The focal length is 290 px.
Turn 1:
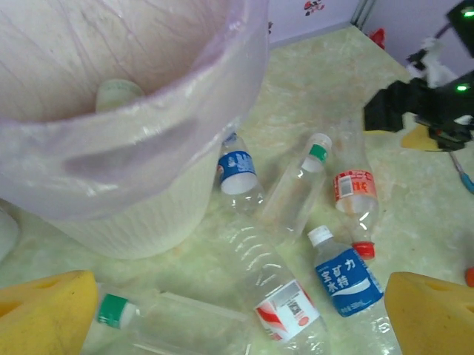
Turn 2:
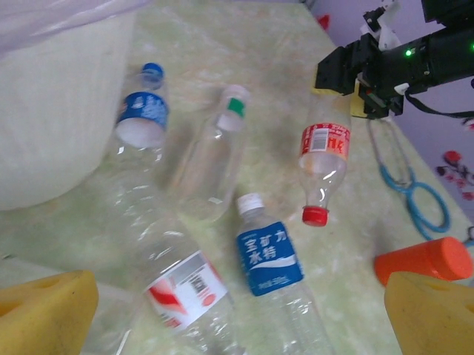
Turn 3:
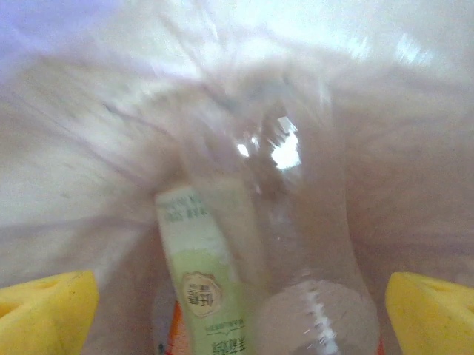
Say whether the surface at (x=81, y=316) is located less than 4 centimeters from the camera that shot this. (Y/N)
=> N
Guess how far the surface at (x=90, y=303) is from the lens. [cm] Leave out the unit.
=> 9.5
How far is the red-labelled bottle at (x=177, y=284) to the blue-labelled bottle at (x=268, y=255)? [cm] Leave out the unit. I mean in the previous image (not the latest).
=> 10.0
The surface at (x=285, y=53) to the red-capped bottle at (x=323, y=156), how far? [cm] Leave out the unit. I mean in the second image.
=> 33.3
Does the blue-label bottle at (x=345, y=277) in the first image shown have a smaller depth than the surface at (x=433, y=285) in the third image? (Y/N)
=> N
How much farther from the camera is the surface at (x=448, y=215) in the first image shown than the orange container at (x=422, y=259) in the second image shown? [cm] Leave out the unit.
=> 12.7
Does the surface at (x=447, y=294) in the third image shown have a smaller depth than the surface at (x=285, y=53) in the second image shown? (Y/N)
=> Y
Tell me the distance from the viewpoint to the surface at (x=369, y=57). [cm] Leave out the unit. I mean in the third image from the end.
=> 70.3
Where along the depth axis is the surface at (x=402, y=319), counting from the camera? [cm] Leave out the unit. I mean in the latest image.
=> 8.8
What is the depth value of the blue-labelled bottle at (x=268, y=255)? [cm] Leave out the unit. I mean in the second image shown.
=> 30.7
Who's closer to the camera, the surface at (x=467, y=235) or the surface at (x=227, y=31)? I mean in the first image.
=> surface at (x=227, y=31)
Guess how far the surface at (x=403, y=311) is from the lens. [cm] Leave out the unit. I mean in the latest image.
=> 8.7
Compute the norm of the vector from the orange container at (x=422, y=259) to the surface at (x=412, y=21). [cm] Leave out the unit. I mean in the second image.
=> 52.8
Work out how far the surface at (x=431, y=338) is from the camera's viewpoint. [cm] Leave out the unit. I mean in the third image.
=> 7.3
